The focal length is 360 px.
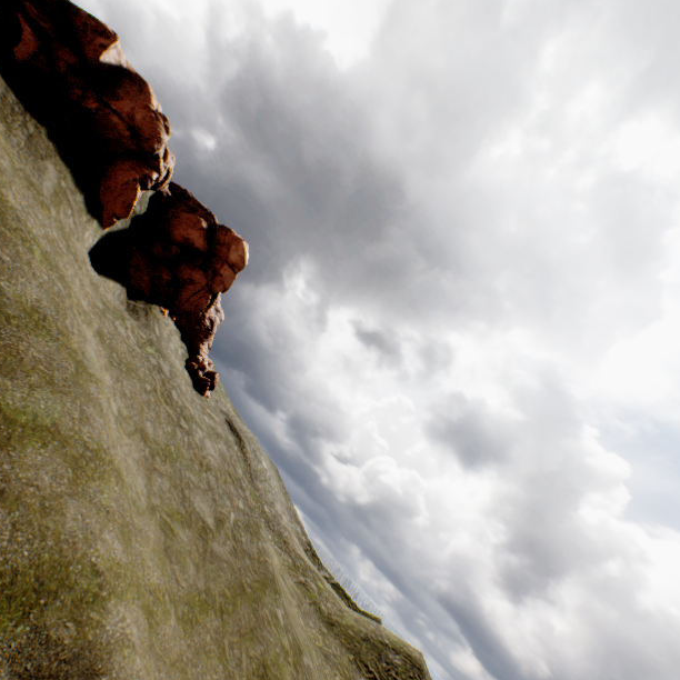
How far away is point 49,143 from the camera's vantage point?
1430cm

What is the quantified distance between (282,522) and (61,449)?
38.9m

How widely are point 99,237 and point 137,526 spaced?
46.2 ft

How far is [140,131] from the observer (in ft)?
57.4

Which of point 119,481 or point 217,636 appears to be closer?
point 119,481

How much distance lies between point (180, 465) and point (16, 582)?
36.2ft

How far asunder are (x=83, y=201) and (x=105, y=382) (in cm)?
887

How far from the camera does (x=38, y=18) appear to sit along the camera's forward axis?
47.9 feet

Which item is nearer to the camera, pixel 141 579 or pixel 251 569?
pixel 141 579

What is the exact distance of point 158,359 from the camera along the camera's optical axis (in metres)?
20.1

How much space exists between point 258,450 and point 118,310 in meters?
37.7

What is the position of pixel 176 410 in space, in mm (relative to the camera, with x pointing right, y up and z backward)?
(-9049, -3886, -19413)

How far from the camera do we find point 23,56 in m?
13.3

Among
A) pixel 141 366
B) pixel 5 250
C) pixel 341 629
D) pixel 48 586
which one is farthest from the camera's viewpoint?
pixel 341 629

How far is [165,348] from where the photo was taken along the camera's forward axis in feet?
72.6

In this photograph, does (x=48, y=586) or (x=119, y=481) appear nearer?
(x=48, y=586)

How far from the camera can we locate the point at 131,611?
8330 millimetres

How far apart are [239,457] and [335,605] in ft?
61.5

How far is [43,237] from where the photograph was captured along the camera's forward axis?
12.1 meters

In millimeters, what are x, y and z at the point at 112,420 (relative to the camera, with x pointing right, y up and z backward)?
(-8062, -2855, -12490)

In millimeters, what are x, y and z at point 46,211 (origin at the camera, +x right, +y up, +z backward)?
(-10914, 4732, -13160)

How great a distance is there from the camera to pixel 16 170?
468 inches

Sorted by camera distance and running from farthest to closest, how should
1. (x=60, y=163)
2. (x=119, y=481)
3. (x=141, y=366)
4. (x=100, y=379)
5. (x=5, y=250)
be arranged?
1. (x=141, y=366)
2. (x=60, y=163)
3. (x=100, y=379)
4. (x=119, y=481)
5. (x=5, y=250)
